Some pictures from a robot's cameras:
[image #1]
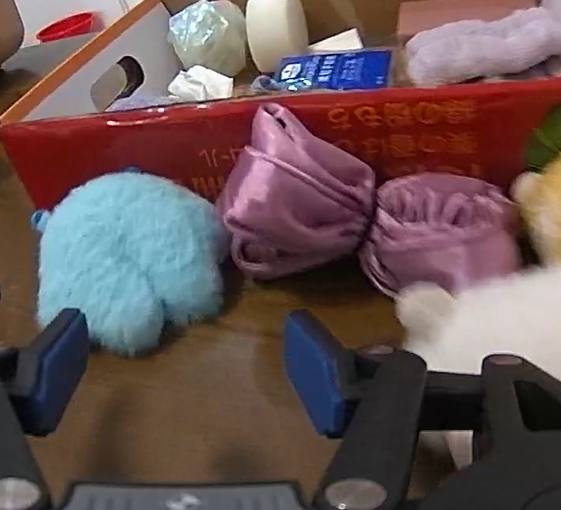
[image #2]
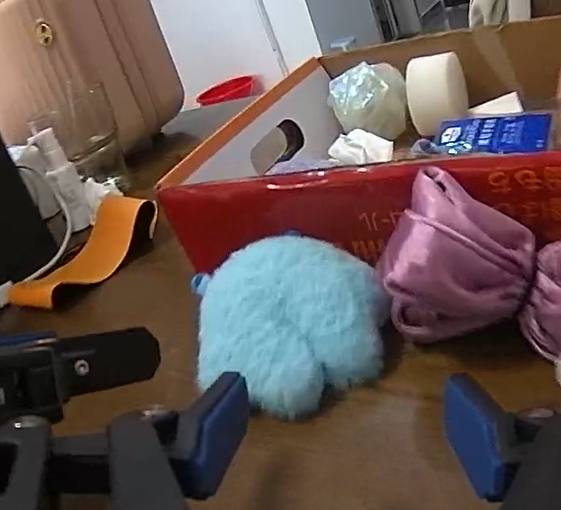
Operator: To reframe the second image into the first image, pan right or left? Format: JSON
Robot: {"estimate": "right"}
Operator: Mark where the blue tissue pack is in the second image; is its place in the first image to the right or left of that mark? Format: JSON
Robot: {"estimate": "left"}
